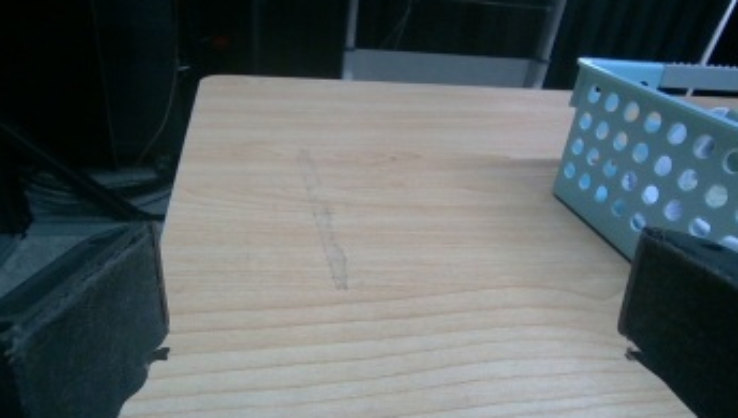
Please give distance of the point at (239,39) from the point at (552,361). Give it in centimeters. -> 147 cm
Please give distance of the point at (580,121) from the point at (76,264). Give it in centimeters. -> 28 cm
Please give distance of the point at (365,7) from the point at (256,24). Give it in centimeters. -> 34 cm
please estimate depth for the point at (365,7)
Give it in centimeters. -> 146 cm
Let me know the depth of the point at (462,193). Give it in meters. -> 0.30 m
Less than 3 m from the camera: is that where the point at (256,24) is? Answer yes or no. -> Yes
